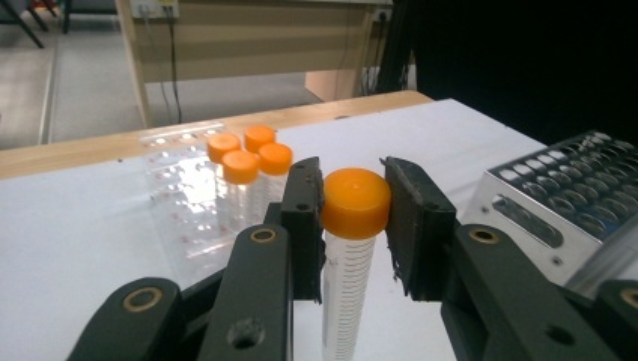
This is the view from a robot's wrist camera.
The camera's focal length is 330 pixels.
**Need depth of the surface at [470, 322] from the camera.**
69 mm

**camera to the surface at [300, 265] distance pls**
78 mm

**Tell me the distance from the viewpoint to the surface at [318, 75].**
2256 mm

